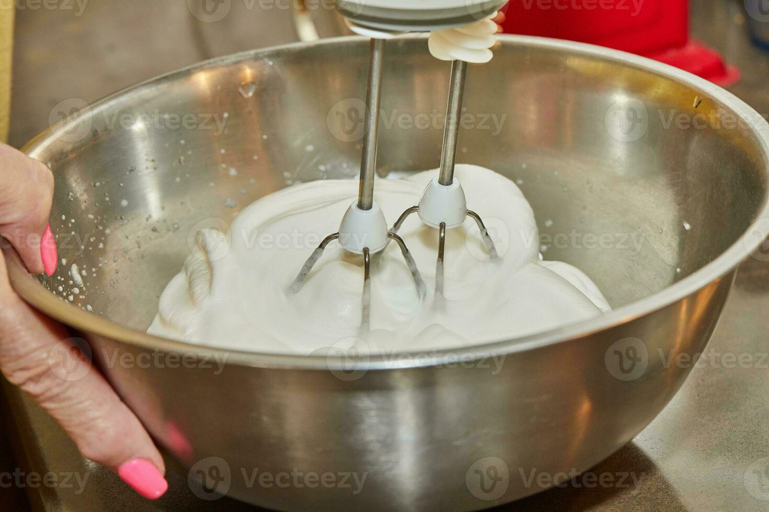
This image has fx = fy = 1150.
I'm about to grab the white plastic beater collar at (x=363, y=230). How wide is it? It measures about 0.02 meters.
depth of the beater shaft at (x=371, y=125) Maybe 0.46 meters.
